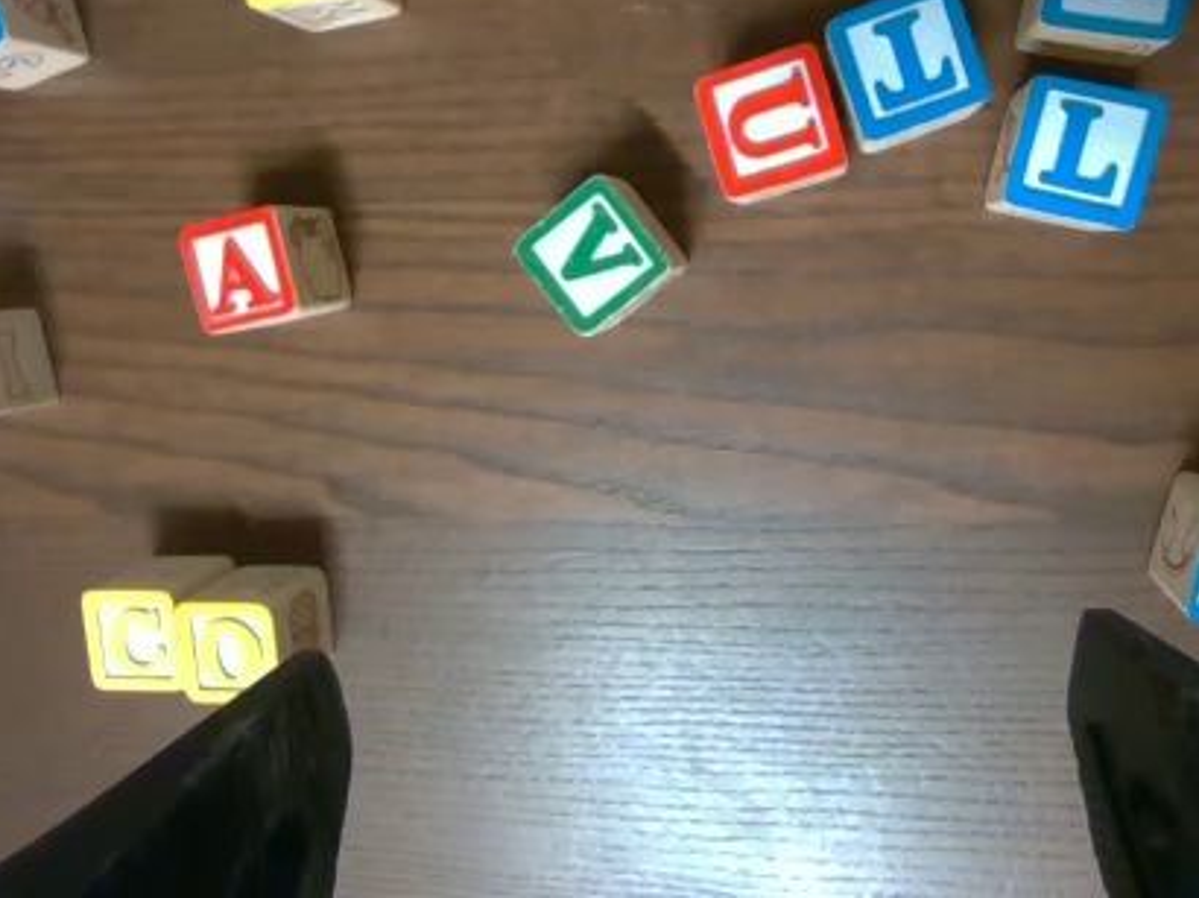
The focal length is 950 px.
Q1. How broad is the red-printed block at x=764, y=97? Roughly is fine. Answer in a sentence.
A1. In reality, the red-printed block at x=764, y=97 is 1 inch wide.

Q2. What depth does the camera see the red-printed block at x=764, y=97 at? Roughly is fine. Answer in a sentence.
A2. Measured from the camera, the red-printed block at x=764, y=97 is 9 inches away.

